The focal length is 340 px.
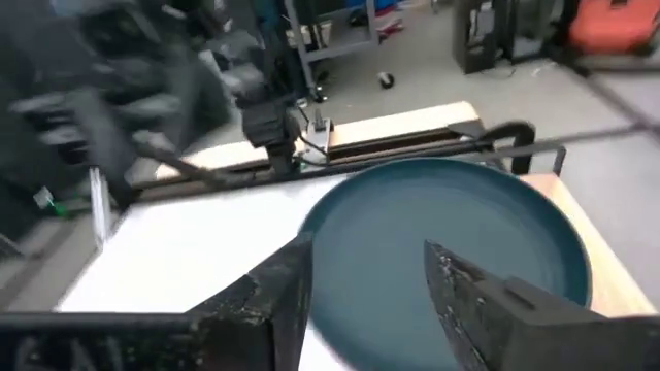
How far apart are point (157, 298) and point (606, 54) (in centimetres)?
286.6

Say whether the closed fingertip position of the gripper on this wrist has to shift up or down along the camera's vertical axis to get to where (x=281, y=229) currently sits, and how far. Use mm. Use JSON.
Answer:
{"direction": "down", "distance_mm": 52}

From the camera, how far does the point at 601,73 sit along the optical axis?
2.08m

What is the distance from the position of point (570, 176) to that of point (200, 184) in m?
1.63

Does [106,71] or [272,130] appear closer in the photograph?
[106,71]

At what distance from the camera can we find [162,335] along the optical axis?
36 mm

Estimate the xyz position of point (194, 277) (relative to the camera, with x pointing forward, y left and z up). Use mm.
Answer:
(519, 214, -142)

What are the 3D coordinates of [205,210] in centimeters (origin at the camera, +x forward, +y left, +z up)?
(63.7, 24.0, -4.6)

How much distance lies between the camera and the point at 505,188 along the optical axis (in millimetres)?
278

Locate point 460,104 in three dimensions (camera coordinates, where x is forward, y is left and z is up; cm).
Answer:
(71.3, -27.8, 17.7)

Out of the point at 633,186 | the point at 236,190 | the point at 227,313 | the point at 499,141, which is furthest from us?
the point at 633,186

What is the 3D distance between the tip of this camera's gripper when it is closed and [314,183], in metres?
0.51

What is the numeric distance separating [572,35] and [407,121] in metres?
2.36

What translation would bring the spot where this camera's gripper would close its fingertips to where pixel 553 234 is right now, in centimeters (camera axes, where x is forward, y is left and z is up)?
(14.0, -15.7, -1.7)

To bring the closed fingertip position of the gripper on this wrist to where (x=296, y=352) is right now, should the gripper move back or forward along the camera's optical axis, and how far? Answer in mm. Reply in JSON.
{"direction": "back", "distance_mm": 27}

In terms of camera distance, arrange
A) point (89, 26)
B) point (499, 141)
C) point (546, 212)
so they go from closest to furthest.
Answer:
1. point (89, 26)
2. point (546, 212)
3. point (499, 141)

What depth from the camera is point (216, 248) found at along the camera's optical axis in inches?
21.85

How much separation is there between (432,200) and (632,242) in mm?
1423

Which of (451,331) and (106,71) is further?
(106,71)

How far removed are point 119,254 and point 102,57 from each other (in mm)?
482

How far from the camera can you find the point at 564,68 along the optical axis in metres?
2.23

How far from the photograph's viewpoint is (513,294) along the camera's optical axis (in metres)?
0.07

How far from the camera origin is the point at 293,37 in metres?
2.48

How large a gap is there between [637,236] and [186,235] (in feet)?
5.17

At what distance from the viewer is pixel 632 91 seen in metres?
1.89

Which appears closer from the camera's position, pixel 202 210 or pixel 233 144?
pixel 202 210

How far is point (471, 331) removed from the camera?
0.245ft
